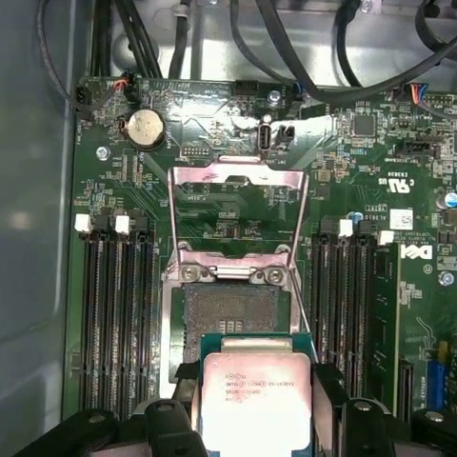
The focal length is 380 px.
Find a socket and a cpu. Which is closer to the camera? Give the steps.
Socket: pixel (228, 319), depth ≈ 20.7 cm
Cpu: pixel (250, 392), depth ≈ 13.8 cm
Compare the depths: 13.8 < 20.7
Closer: cpu
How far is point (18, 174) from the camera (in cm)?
16.2
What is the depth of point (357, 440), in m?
0.09
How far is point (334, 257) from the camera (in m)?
0.21
